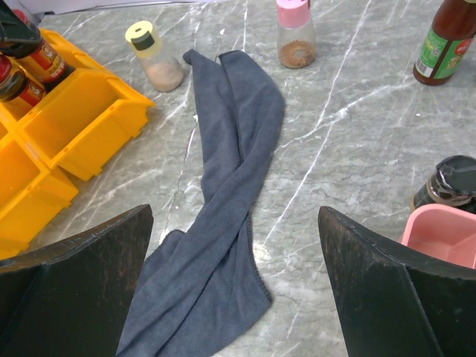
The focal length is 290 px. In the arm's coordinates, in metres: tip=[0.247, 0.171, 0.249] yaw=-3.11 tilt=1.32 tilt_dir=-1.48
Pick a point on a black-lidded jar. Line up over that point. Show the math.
Black-lidded jar: pixel (450, 186)
Where the gripper would land: (287, 272)
Offset right in the picture: about 0.161 m
Offset up in the picture: about 0.057 m
Picture right, in the arm's axes = (cos(yaw), sin(yaw)) = (cos(-3.11), sin(-3.11)) = (-1.000, -0.032)
Picture up, in the arm's axes = (-sin(yaw), cos(yaw)) = (0.032, -1.000)
Move = offset right * picture right + offset up * picture up = 0.161 * (-1.000, -0.032) + 0.057 * (0.032, -1.000) = (-0.159, -0.062) m
Goal = tip + move = (0.247, 0.171) + (-0.159, -0.062) = (0.088, 0.109) m
Distance to move = sqrt((-0.159)^2 + (-0.062)^2) = 0.171 m
Lined up before the move (within 0.02 m)? 0.171 >= 0.02, so no
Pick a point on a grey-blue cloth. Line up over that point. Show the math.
Grey-blue cloth: pixel (202, 293)
Where the gripper would land: (287, 272)
Offset right in the picture: about -0.106 m
Offset up in the picture: about -0.025 m
Picture right, in the arm's axes = (cos(yaw), sin(yaw)) = (cos(-3.11), sin(-3.11)) = (-1.000, -0.032)
Picture up, in the arm's axes = (-sin(yaw), cos(yaw)) = (0.032, -1.000)
Move = offset right * picture right + offset up * picture up = -0.106 * (-1.000, -0.032) + (-0.025) * (0.032, -1.000) = (0.105, 0.028) m
Goal = tip + move = (0.247, 0.171) + (0.105, 0.028) = (0.352, 0.199) m
Distance to move = sqrt(0.105^2 + 0.028^2) = 0.109 m
Lined up before the move (within 0.02 m)? 0.109 >= 0.02, so no
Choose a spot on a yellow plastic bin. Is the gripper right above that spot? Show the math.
Yellow plastic bin: pixel (35, 193)
Where the gripper would land: (287, 272)
Offset right in the picture: about -0.341 m
Offset up in the picture: about 0.106 m
Picture right, in the arm's axes = (cos(yaw), sin(yaw)) = (cos(-3.11), sin(-3.11)) = (-1.000, -0.032)
Picture up, in the arm's axes = (-sin(yaw), cos(yaw)) = (0.032, -1.000)
Move = offset right * picture right + offset up * picture up = -0.341 * (-1.000, -0.032) + 0.106 * (0.032, -1.000) = (0.344, -0.095) m
Goal = tip + move = (0.247, 0.171) + (0.344, -0.095) = (0.591, 0.076) m
Distance to move = sqrt(0.344^2 + (-0.095)^2) = 0.357 m
Lined up (within 0.02 m)? 0.357 >= 0.02, so no
